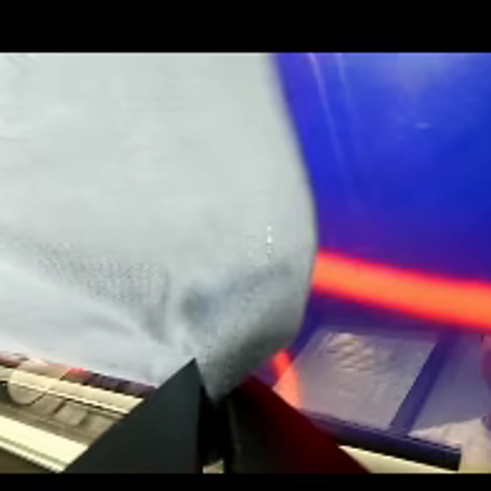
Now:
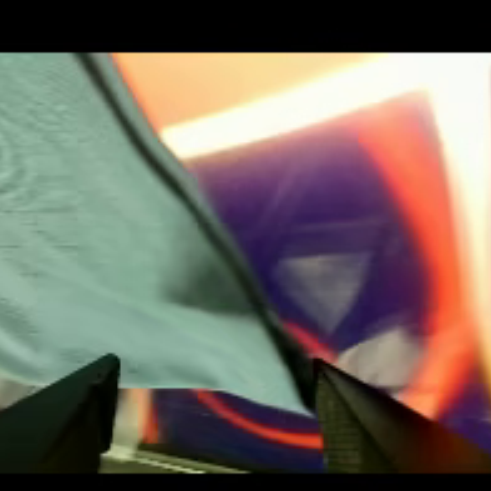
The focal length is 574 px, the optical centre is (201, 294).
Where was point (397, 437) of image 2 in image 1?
on the gripper
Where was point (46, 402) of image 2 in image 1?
on the gripper
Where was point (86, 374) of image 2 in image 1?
on the gripper
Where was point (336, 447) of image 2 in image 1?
on the gripper
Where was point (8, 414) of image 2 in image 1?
on the gripper
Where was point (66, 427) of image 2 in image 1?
on the gripper
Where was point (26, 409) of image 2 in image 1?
on the gripper
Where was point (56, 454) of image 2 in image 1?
on the gripper
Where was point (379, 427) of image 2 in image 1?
on the gripper
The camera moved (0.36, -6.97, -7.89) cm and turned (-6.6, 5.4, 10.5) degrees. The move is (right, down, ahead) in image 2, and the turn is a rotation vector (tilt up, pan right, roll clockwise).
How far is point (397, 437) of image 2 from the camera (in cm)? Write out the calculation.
Match in image 1: it moves with the camera, so can't triangulate
Estimated depth ≈ 11.4 cm
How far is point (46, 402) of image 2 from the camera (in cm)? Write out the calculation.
Match in image 1: it moves with the camera, so can't triangulate
Estimated depth ≈ 12.9 cm
